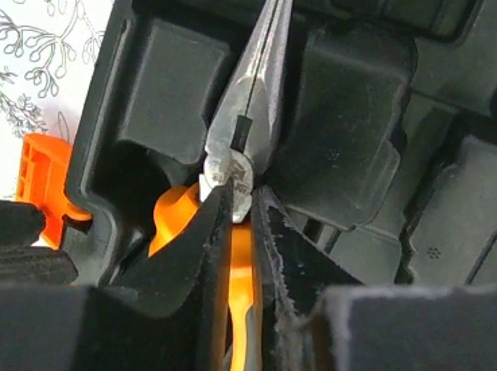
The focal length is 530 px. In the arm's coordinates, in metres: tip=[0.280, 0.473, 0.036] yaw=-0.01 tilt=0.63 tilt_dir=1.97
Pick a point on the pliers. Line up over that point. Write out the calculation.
Pliers: pixel (260, 70)
Where the gripper would land: (267, 159)
Gap right in the picture ≈ 0.007 m
Gap up in the picture ≈ 0.037 m
Picture right, in the arm's axes = (cos(yaw), sin(yaw)) = (cos(-0.01), sin(-0.01)) = (1.000, -0.010)
Picture up, in the arm's axes = (-sin(yaw), cos(yaw)) = (0.010, 1.000)
Move = gap right · picture right + gap up · picture up = 0.007 · (1.000, -0.010) + 0.037 · (0.010, 1.000) = (0.007, 0.037) m
New position = tip + move = (0.280, 0.473) + (0.007, 0.037) = (0.287, 0.510) m
Length of the move = √(0.007² + 0.037²) = 0.038 m
Lined up already (within 0.02 m)? 0.038 ≥ 0.02, so no
